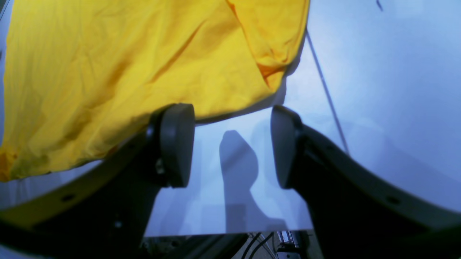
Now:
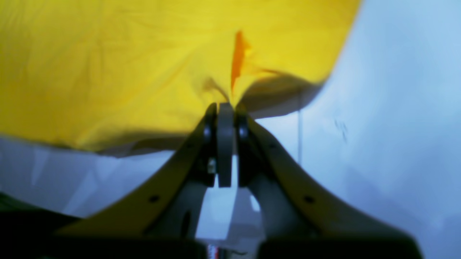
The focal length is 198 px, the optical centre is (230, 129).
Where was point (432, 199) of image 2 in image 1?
out of view
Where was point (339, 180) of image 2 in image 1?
[377, 83]
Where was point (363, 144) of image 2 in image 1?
[392, 19]
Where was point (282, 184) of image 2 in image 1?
on the gripper
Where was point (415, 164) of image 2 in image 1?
out of view
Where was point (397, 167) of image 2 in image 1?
[457, 25]
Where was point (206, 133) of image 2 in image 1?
on the gripper
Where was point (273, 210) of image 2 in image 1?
on the gripper
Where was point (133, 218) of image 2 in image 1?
on the gripper
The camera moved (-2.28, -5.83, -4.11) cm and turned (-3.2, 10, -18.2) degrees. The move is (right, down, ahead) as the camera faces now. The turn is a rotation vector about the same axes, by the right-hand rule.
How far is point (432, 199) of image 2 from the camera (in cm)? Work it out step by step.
Same point in image 1: out of view, so can't triangulate
Estimated depth ~ 16.3 cm
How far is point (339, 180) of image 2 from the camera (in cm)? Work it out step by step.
Same point in image 1: (377, 83)
Lens distortion: small
With the camera's turn undone = (377, 83) rotated by (3.2, -10, 18.2) degrees = (338, 116)
Parallax in y = 116 - 180 = -64 px
Pixels from centre = 116 - 129 = -13 px
Depth = (focal length * move down - pixels from centre * move ahead) / parallax = (198 * (-5.83) - (-13) * (-4.11)) / (-64) = (-1154.34 - 53.43) / (-64) = -1207.77 / (-64) = 18.9 cm
